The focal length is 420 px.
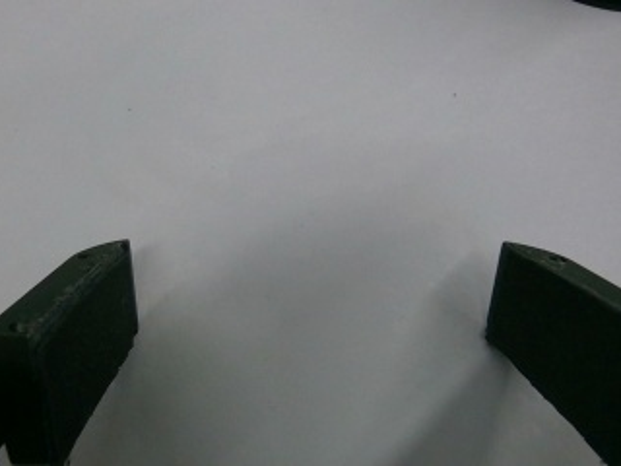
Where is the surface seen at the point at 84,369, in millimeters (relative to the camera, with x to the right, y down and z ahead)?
(-37, 23, 66)

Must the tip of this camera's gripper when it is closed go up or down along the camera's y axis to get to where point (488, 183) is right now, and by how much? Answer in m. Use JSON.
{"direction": "up", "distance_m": 0.022}

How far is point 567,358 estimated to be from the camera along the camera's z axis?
0.246 ft

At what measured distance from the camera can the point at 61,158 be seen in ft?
0.403

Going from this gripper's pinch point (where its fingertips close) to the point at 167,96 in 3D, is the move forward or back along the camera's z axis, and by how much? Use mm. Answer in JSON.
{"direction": "forward", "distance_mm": 22}

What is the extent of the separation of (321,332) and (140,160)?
74 millimetres

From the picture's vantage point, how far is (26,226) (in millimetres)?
112

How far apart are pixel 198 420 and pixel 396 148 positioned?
0.093m

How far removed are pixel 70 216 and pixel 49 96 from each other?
1.96 inches

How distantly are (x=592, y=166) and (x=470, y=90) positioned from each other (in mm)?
43

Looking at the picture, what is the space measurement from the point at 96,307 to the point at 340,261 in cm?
6.2

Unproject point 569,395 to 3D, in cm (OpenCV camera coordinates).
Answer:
(4.4, 2.8, 7.5)

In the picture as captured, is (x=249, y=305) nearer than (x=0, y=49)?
Yes

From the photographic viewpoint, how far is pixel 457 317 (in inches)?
4.25

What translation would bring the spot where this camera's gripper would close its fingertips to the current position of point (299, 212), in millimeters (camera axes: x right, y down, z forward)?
(-3, -13, 5)

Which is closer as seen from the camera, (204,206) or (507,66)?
(204,206)

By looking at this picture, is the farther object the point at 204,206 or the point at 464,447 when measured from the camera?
the point at 204,206

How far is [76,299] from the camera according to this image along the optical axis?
0.213ft

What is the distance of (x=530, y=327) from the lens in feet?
0.270

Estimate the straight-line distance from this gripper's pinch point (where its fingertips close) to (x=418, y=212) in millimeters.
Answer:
33

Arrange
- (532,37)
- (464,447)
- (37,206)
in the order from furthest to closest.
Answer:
(532,37) → (37,206) → (464,447)

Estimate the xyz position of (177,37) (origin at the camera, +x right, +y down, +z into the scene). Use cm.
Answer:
(-4.9, -7.1, 15.0)

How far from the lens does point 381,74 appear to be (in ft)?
0.476

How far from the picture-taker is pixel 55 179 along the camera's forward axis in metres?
0.119

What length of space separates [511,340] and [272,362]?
0.052 meters

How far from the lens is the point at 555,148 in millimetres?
134

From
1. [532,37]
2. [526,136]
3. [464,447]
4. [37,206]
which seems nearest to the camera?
[464,447]
